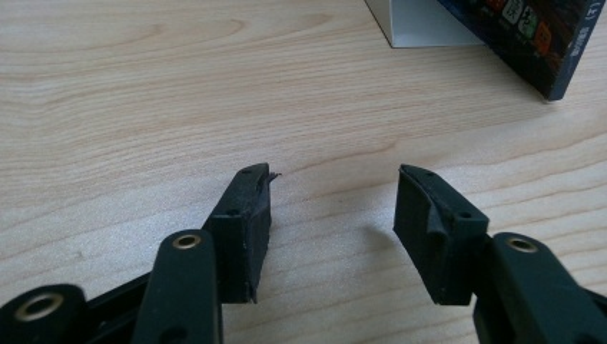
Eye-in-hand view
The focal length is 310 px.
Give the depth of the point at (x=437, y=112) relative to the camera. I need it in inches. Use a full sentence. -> In this image, the depth of the point at (x=437, y=112) is roughly 5.8 inches.
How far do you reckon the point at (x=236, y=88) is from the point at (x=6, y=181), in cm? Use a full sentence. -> Measured point to point, the point at (x=236, y=88) and the point at (x=6, y=181) are 9.1 centimetres apart.
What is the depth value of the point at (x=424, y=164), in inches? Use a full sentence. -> The point at (x=424, y=164) appears at a camera distance of 5.1 inches.
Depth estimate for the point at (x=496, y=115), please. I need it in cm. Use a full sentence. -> The point at (x=496, y=115) is at a depth of 15.0 centimetres.
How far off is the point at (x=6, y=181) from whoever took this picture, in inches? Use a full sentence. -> The range from the camera to the point at (x=6, y=181) is 4.2 inches.
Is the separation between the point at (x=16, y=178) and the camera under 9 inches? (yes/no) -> yes
